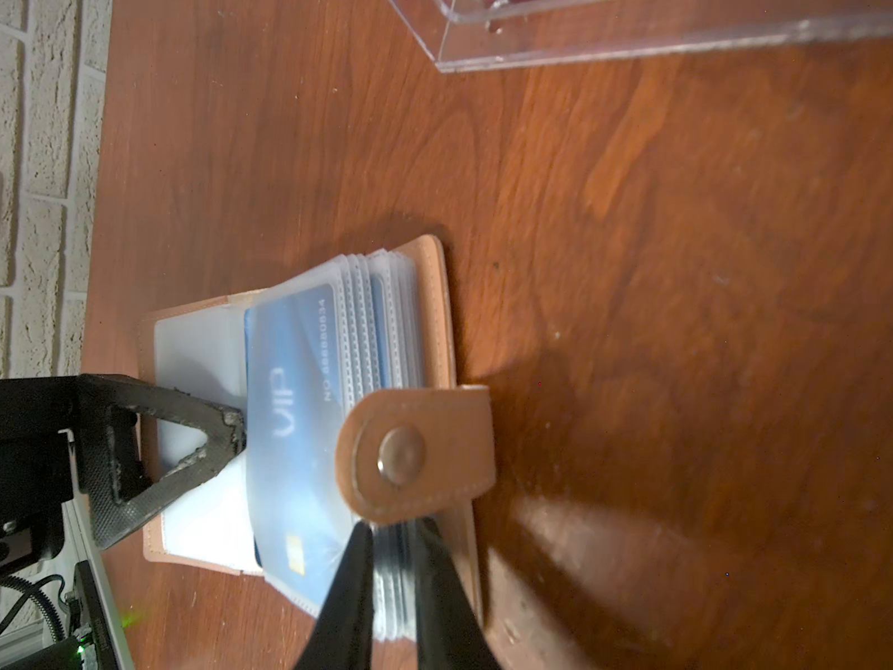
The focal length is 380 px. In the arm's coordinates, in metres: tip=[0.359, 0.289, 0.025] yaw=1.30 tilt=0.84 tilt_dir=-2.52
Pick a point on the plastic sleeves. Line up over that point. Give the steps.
Plastic sleeves: pixel (373, 313)
Going straight down, the gripper lands at: (400, 543)
Offset right in the image ≈ -0.008 m
Offset up in the image ≈ 0.055 m
Image right, in the arm's axes = (cos(yaw), sin(yaw)) = (cos(1.30), sin(1.30)) = (0.267, 0.964)
Image up, in the arm's axes = (-sin(yaw), cos(yaw)) = (-0.964, 0.267)
Move = offset right · image right + offset up · image up = -0.008 · (0.267, 0.964) + 0.055 · (-0.964, 0.267) = (-0.055, 0.007) m
Goal = tip + move = (0.359, 0.289) + (-0.055, 0.007) = (0.304, 0.296) m
Length of the move = √((-0.055)² + 0.007²) = 0.055 m
Lined up before the move (within 0.02 m)? 0.055 ≥ 0.02, so no
